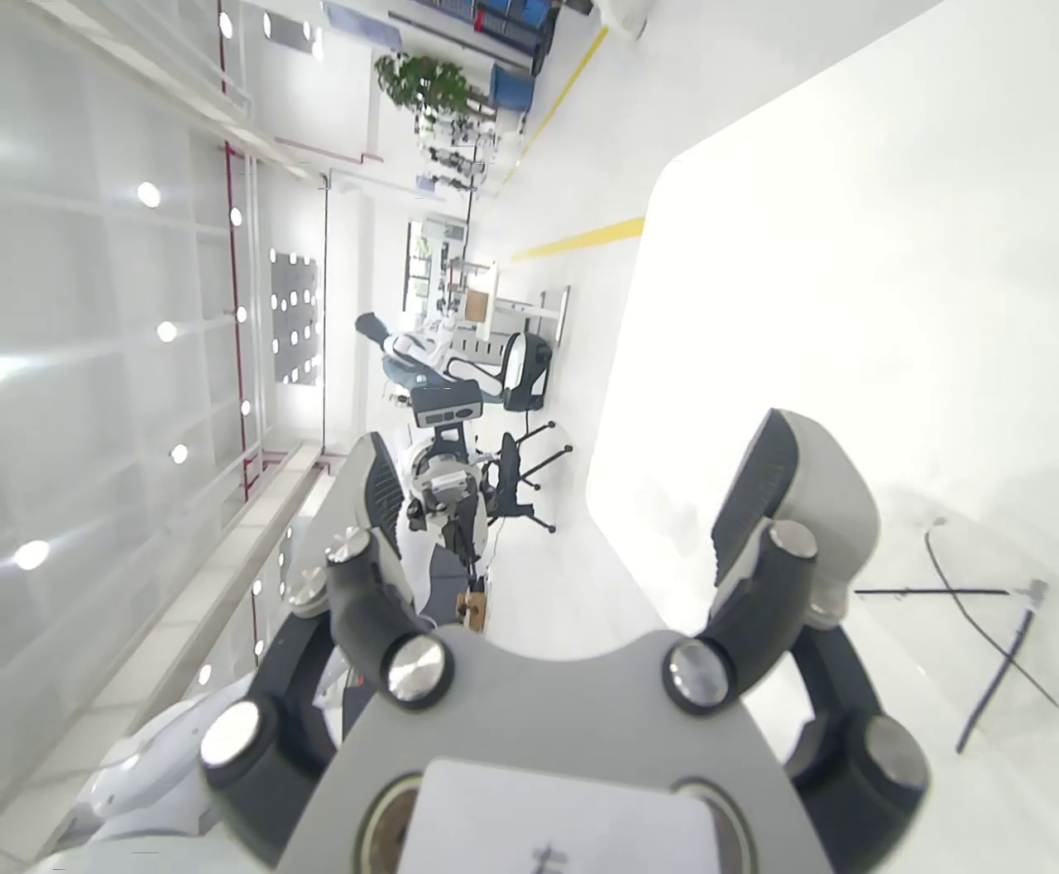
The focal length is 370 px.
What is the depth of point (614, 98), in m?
2.418
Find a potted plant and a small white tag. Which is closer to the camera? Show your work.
Potted plant: at (420, 83), depth ~ 454.4 cm
Small white tag: at (480, 818), depth ~ 4.6 cm
Comparison: 4.6 < 454.4
Answer: small white tag
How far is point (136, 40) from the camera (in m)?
3.154
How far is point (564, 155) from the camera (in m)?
3.276
